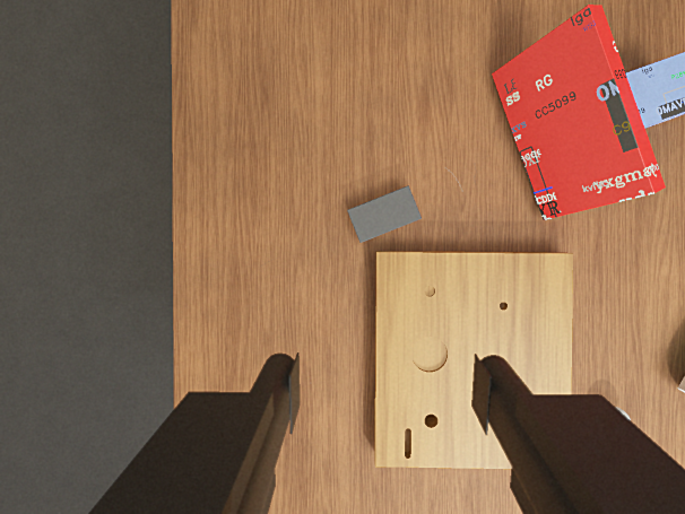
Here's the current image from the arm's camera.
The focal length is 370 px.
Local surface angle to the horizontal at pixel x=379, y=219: 0°
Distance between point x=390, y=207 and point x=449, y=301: 9 cm
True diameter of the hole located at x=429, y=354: 3 cm
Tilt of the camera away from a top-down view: 5°
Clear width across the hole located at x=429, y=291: 1 cm
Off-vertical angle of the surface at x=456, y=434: 90°
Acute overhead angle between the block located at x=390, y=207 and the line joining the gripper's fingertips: 22°
